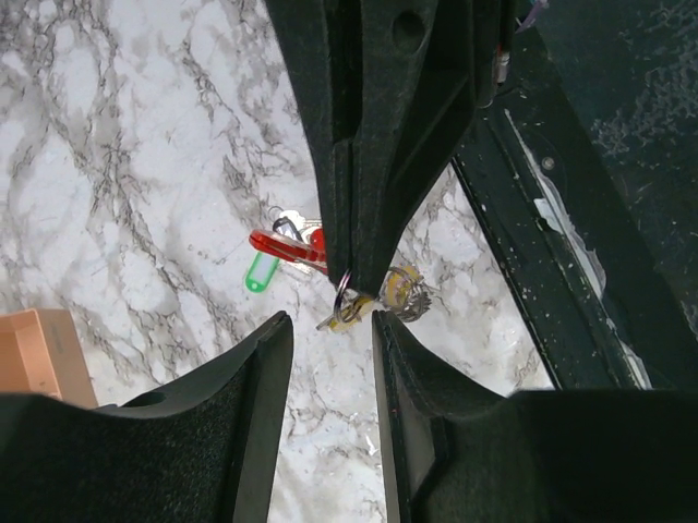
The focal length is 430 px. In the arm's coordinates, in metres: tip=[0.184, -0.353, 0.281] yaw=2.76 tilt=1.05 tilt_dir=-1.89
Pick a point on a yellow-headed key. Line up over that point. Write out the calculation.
Yellow-headed key: pixel (351, 313)
Where the gripper would land: (372, 334)
Gap right in the picture ≈ 0.006 m (measured in the arm's xy plane; from this camera angle, the point appears left of the landing spot)
Gap up in the picture ≈ 0.004 m
Picture right, in the arm's axes = (cos(yaw), sin(yaw)) = (cos(2.76), sin(2.76)) = (-0.928, 0.372)
Picture up, in the arm's axes = (-sin(yaw), cos(yaw)) = (-0.372, -0.928)
Move = gap right · picture right + gap up · picture up = 0.006 · (-0.928, 0.372) + 0.004 · (-0.372, -0.928) = (-0.007, -0.001) m
New position = tip + move = (0.184, -0.353) + (-0.007, -0.001) = (0.177, -0.354) m
Length of the move = √((-0.007)² + (-0.001)²) = 0.007 m
Lined up before the move (within 0.02 m)? 0.007 < 0.02, so yes
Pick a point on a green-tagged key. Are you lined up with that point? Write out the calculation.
Green-tagged key: pixel (259, 272)
Where the gripper would land: (372, 334)
Gap right in the picture ≈ -0.110 m
Gap up in the picture ≈ 0.060 m
Picture right, in the arm's axes = (cos(yaw), sin(yaw)) = (cos(2.76), sin(2.76)) = (-0.928, 0.372)
Picture up, in the arm's axes = (-sin(yaw), cos(yaw)) = (-0.372, -0.928)
Move = gap right · picture right + gap up · picture up = -0.110 · (-0.928, 0.372) + 0.060 · (-0.372, -0.928) = (0.080, -0.097) m
New position = tip + move = (0.184, -0.353) + (0.080, -0.097) = (0.264, -0.450) m
Length of the move = √(0.080² + (-0.097)²) = 0.126 m
Lined up (within 0.02 m)? 0.126 ≥ 0.02, so no
